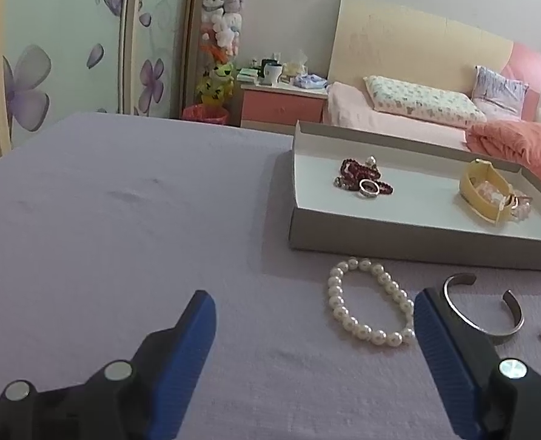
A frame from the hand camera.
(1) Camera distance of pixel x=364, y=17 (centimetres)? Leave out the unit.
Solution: 190.2
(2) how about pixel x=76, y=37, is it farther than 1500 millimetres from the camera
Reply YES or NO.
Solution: NO
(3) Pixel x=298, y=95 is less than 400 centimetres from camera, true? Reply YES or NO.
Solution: YES
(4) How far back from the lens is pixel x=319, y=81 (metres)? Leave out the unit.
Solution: 1.989
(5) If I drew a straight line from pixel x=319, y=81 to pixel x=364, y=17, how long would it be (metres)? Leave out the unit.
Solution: 0.489
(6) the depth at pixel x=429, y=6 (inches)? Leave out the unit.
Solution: 73.7
